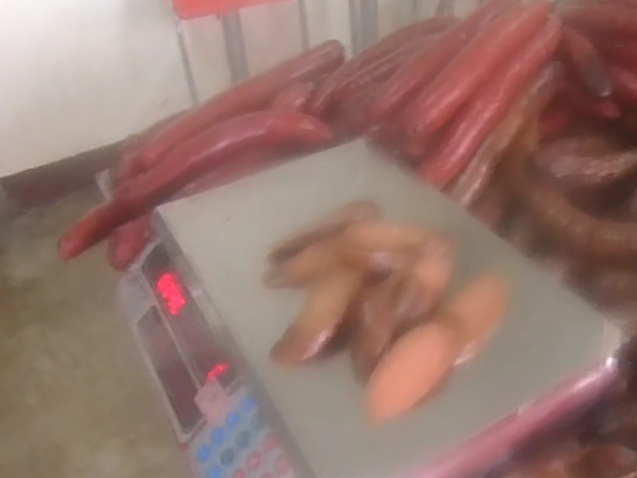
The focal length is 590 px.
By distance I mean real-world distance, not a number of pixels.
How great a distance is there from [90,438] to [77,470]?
0.067m

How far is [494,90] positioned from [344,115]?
0.568 ft

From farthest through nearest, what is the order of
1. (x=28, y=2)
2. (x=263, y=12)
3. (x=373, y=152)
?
(x=263, y=12)
(x=28, y=2)
(x=373, y=152)

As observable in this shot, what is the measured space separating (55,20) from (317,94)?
1.650 meters

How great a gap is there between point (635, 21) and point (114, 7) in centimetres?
186.4

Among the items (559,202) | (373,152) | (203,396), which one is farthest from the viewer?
(373,152)

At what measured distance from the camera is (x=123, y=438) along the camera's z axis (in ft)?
4.177

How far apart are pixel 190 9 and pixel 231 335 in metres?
1.299

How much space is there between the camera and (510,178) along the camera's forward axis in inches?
24.70

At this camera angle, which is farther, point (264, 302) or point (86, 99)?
point (86, 99)

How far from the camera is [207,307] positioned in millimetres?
486

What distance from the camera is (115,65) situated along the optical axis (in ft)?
7.119

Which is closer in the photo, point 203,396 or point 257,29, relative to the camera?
point 203,396

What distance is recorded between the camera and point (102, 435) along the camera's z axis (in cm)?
127.8

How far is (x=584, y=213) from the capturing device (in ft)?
1.864

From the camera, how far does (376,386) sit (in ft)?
1.280

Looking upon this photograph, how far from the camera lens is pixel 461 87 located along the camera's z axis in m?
0.619

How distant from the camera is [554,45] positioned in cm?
67.8

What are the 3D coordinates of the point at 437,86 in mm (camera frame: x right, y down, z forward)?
(127, -161, 623)

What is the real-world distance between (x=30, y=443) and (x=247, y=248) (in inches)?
44.82

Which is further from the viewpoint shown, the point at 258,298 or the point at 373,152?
the point at 373,152

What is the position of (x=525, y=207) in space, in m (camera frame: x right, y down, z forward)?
(0.216, -0.033, 0.613)

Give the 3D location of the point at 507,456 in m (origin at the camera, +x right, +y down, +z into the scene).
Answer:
(0.135, 0.156, 0.419)
